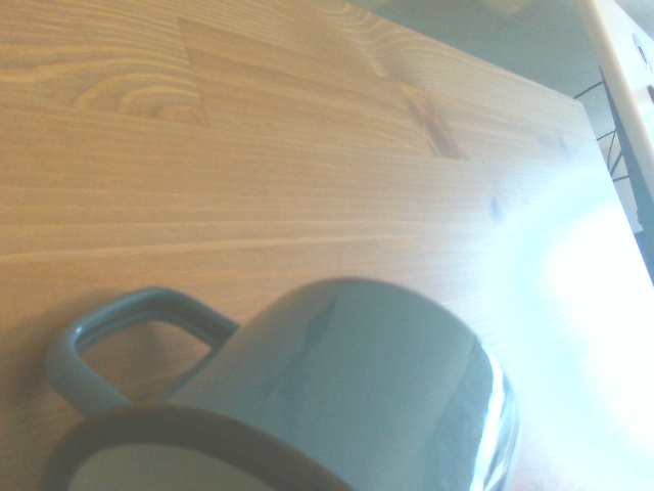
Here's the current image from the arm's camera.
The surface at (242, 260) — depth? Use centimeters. 21.0 cm
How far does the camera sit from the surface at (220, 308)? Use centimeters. 19.6 cm
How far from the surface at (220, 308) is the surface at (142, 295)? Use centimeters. 3.4 cm
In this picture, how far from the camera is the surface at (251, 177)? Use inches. 9.0 in
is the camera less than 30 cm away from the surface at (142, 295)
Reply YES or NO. YES
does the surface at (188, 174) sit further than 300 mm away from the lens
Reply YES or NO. NO
